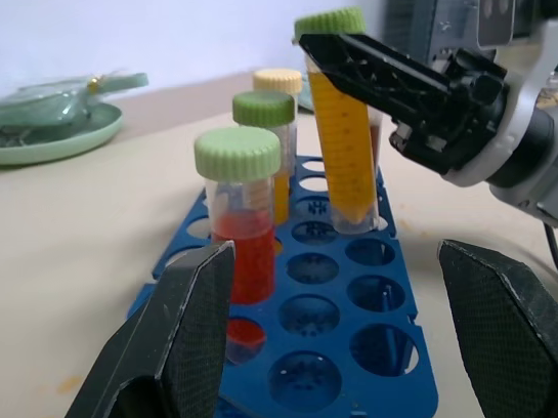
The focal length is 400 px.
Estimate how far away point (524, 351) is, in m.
0.066
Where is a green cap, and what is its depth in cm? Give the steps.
Position in the image: (242, 154)
Endpoints: (195, 154), (280, 154)
Apparent size = 280 - 195 = 85 px
Actual size ≈ 3.3 cm
Depth = focal length · actual size / apparent size = 400 · 3.3 / 85 = 15.5 cm
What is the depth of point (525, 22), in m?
0.181
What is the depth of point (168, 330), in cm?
6.3
